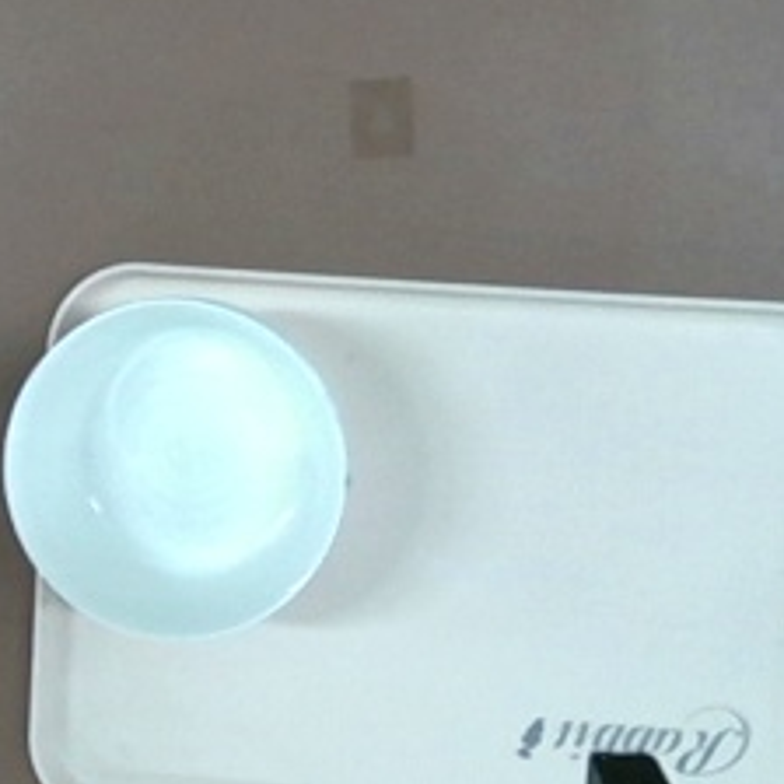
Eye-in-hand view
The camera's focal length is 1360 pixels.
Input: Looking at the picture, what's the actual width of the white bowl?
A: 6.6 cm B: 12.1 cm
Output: B
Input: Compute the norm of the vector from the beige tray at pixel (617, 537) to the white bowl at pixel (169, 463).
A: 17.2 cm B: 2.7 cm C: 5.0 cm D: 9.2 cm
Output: A
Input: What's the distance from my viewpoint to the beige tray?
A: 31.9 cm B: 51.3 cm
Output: B
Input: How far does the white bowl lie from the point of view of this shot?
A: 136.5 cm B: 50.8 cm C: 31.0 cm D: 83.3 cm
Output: B
